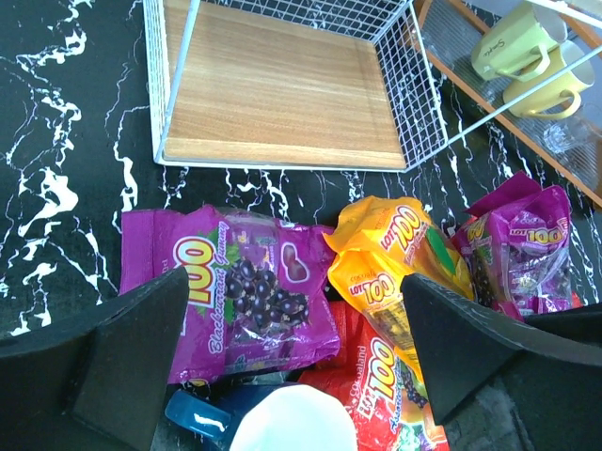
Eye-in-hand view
the spot at pixel 451,373 depth:
104 millimetres
distance camera to the orange bag at 395,258:
315 millimetres
